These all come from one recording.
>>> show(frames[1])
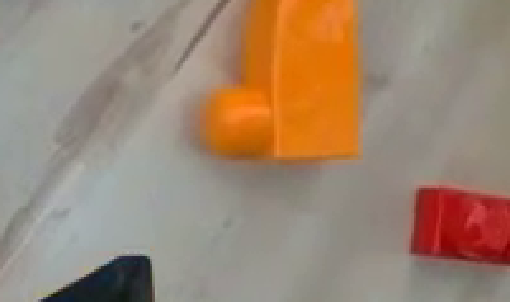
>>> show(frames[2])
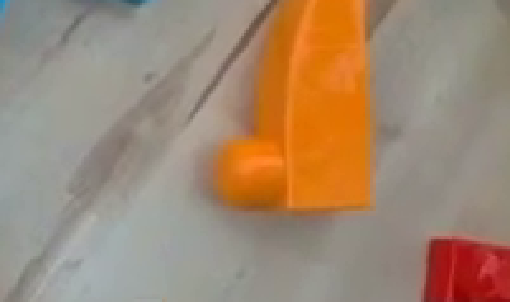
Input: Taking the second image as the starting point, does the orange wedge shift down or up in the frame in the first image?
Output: up
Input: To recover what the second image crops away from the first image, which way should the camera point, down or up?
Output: down
